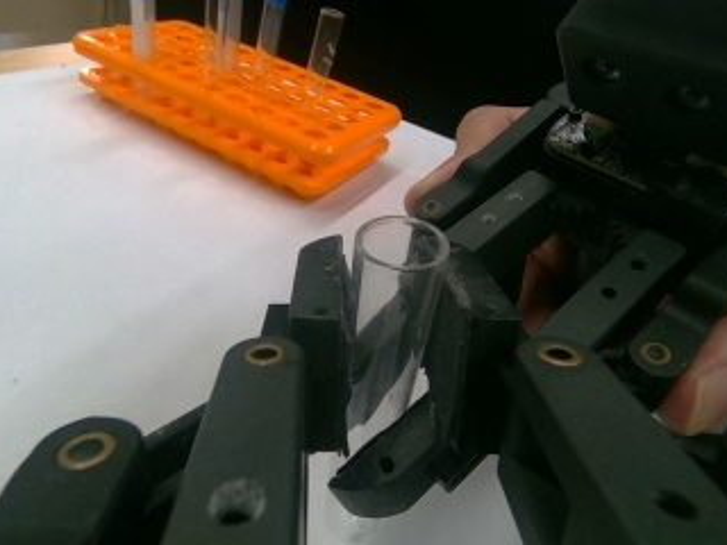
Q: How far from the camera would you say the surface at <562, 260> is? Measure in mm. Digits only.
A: 166
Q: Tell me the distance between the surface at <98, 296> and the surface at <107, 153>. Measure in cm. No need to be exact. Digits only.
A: 15
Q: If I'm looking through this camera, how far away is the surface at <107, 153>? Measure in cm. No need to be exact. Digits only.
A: 34
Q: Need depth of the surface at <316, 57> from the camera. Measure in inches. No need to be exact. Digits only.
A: 13
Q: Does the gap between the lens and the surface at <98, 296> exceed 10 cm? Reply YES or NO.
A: YES
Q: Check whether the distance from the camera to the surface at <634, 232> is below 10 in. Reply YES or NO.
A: YES
